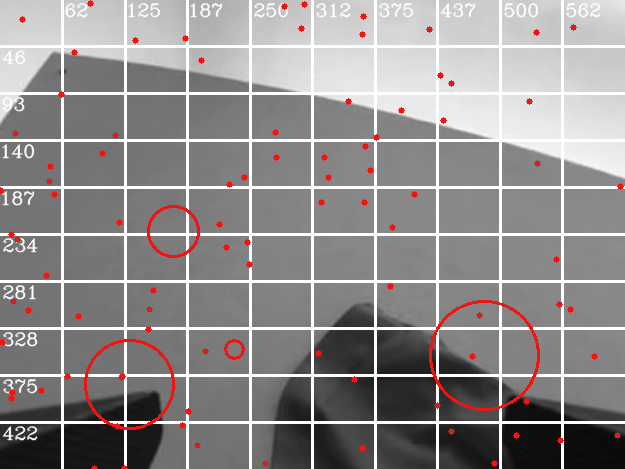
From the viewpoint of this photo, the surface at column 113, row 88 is 0.45 metres away.
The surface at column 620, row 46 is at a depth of 0.48 metres.
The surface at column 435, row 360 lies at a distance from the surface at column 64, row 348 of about 0.21 metres.
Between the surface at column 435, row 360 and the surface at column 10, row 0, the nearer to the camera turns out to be the surface at column 435, row 360.
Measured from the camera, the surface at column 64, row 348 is 0.31 metres away.
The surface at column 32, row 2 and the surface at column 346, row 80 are 0.32 metres apart.
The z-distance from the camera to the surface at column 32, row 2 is 0.49 metres.
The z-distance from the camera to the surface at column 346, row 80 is 0.56 metres.
